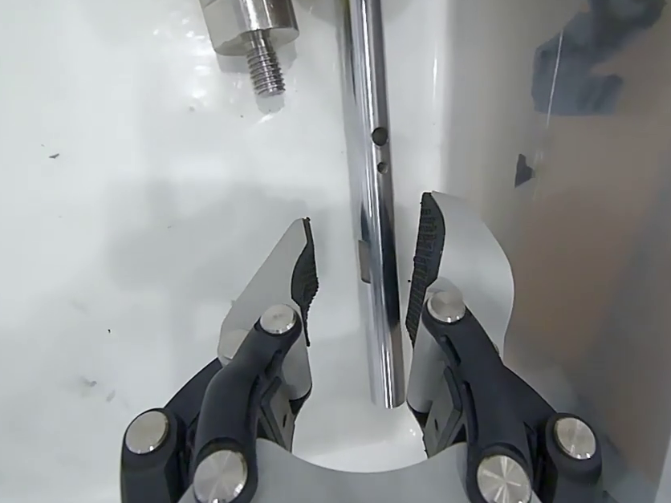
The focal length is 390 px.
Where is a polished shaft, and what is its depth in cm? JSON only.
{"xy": [370, 162], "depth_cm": 12.6}
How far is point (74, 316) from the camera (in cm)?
12.0
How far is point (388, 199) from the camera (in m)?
0.130
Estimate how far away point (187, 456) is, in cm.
6.9
